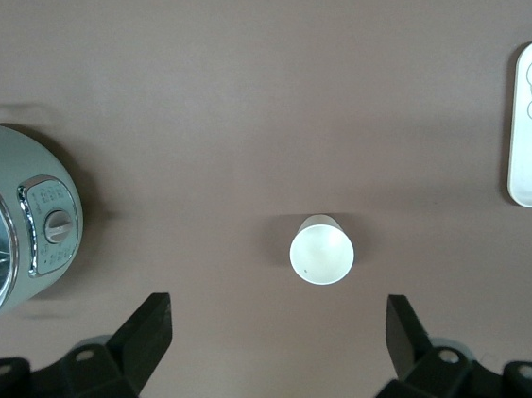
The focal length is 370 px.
In the photo, the cup is found to the right of the gripper.
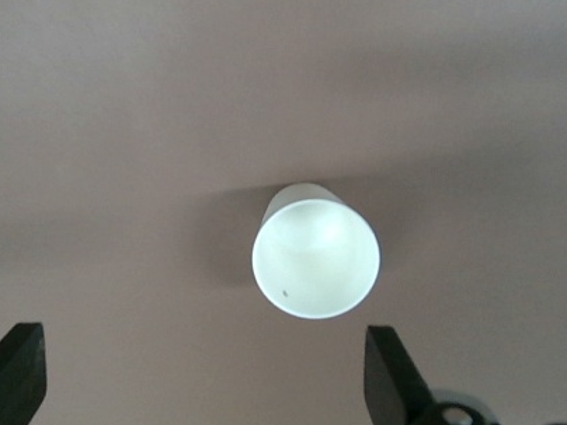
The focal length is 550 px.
In the photo, the cup at (316,254) is found to the right of the gripper.
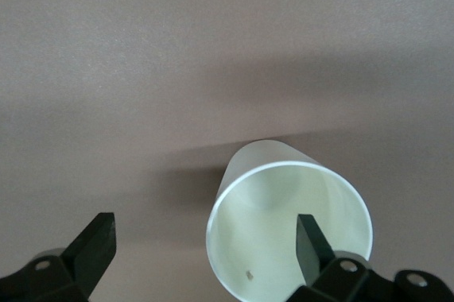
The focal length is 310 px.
In the photo, the cup is found to the right of the gripper.
